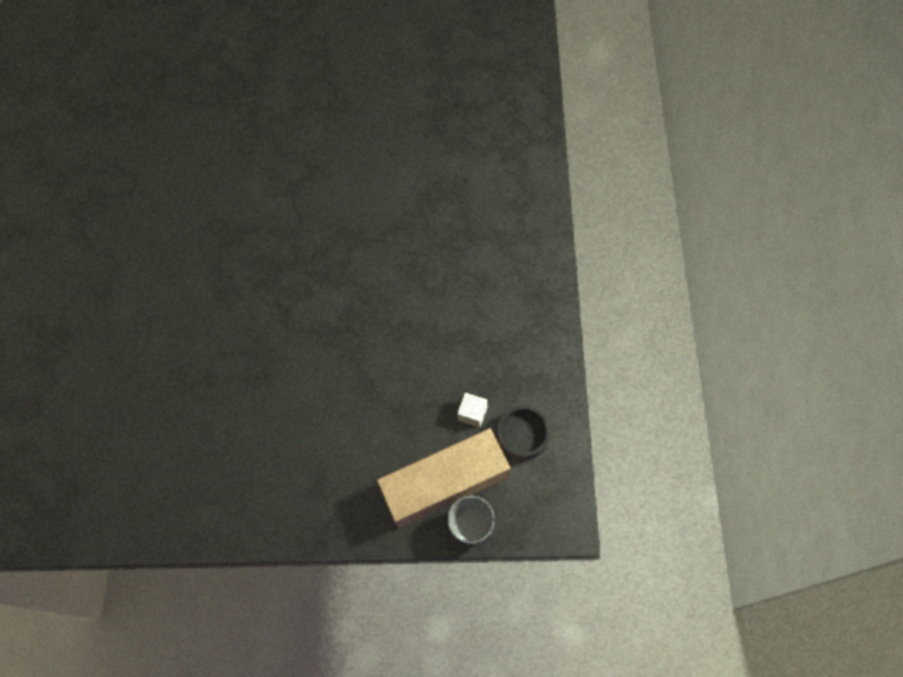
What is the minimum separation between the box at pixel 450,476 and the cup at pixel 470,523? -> 0.8 cm.
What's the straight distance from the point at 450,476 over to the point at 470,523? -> 7.0 cm.
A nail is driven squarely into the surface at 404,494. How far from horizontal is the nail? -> 90°.
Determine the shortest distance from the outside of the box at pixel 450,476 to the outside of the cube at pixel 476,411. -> 1.9 cm.
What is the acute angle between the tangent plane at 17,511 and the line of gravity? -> 90°.
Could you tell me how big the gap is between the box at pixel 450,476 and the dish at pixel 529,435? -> 0.7 cm.
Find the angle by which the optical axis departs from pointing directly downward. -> 23°.
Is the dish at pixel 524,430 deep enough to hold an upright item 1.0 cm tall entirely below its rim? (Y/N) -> Y.
